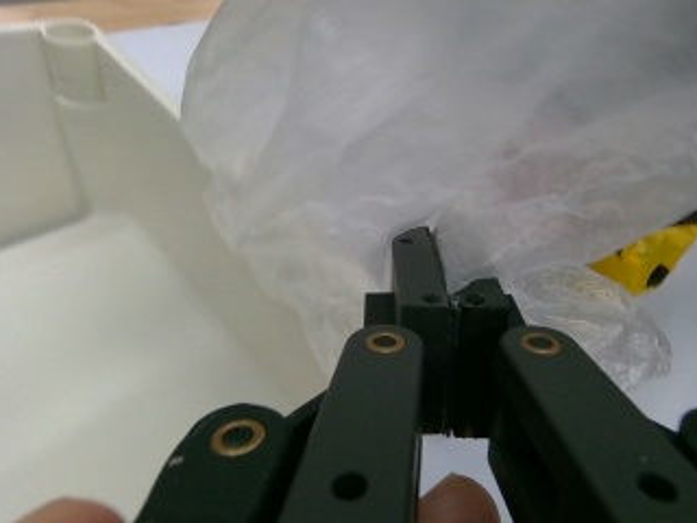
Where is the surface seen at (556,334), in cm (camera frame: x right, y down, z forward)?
(3.4, 1.2, 7.5)

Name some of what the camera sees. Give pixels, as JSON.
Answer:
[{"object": "bag", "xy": [532, 131]}]

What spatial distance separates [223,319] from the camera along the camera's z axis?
0.195m

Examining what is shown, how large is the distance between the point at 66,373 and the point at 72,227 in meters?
0.074

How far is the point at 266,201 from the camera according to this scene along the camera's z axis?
0.138m

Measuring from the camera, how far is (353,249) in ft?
0.372

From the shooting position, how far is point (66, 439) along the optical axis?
163mm

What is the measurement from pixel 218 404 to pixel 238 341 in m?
0.026

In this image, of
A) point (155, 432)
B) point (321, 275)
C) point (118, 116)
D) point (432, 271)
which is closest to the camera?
point (432, 271)

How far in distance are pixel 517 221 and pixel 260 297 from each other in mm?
97

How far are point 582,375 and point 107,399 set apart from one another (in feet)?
0.537

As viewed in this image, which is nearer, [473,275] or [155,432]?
[473,275]

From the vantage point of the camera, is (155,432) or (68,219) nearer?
(155,432)

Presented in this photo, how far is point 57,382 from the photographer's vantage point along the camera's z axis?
175mm

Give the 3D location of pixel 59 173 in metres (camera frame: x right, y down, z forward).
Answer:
(-0.123, -0.038, 0.211)

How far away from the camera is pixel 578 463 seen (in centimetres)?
5.0

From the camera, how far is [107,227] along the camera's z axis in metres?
0.223

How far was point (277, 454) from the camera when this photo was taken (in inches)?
2.25
